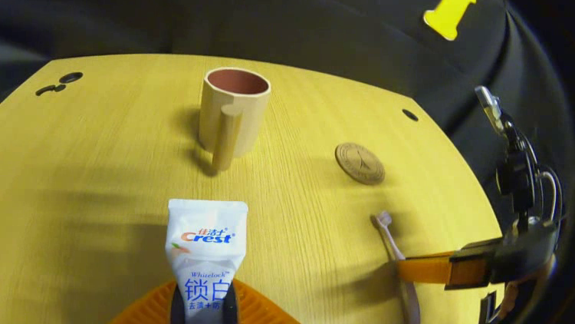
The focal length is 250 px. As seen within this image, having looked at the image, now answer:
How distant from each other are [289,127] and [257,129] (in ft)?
0.371

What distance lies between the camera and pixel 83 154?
230 mm

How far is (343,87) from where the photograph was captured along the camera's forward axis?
0.589 metres

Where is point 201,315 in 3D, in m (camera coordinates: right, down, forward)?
(-0.036, 0.087, 0.094)

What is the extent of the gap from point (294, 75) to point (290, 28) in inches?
5.03

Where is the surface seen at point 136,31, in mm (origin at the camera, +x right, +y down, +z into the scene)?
(-292, -335, 386)

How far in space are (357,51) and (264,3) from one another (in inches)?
10.42

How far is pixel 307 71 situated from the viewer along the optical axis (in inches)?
23.01

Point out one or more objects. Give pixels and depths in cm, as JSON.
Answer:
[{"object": "coaster", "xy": [360, 162], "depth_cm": 39.0}, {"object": "wooden desktop", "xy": [63, 202], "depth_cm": 17.8}, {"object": "beige cup", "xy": [235, 110], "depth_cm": 21.4}, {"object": "toothbrush", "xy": [392, 255], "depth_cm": 28.2}, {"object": "white toothpaste tube", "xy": [206, 243], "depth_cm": 11.5}]

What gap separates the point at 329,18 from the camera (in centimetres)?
46.1

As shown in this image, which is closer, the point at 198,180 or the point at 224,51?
the point at 198,180

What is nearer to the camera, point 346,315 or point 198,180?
point 346,315

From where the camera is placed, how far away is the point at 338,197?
1.052ft

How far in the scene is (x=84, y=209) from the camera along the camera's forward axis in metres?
0.185

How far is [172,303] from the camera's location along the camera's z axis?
0.297 ft

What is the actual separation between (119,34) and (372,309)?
2.285 ft

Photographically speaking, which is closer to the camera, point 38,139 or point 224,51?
point 38,139

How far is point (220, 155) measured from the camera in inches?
9.74
